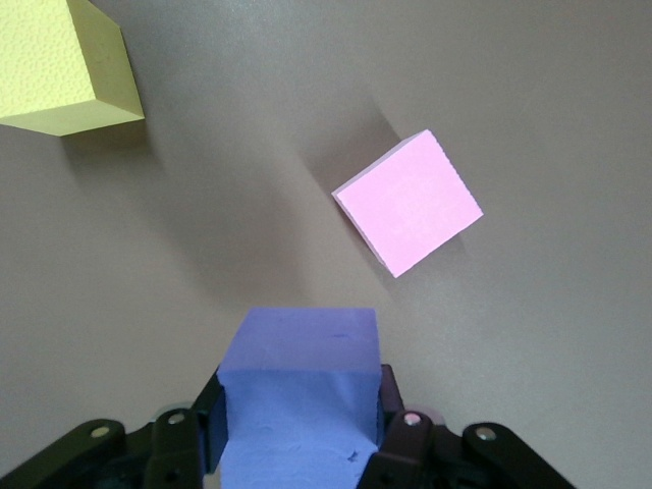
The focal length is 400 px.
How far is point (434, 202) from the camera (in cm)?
22.4
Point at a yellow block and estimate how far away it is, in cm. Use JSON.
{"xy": [66, 78], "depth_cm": 20.5}
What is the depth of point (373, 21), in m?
0.26
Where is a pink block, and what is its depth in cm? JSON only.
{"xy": [409, 203], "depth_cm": 22.4}
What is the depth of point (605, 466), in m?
0.32
